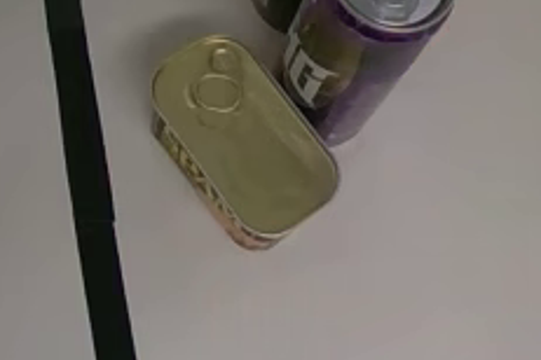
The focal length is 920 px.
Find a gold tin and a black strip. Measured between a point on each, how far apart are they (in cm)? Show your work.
Gold tin: at (244, 139), depth ≈ 43.6 cm
Black strip: at (85, 157), depth ≈ 46.4 cm
Difference across the image ≈ 8.4 cm
Depth difference = 46.4 − 43.6 = 2.8 cm
Total distance = √(difference across the image² + depth difference²) = √(8.4² + 2.8²) = 8.9 cm
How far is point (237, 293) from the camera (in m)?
0.458
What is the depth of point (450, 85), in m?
0.524
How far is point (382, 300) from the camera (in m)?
0.473
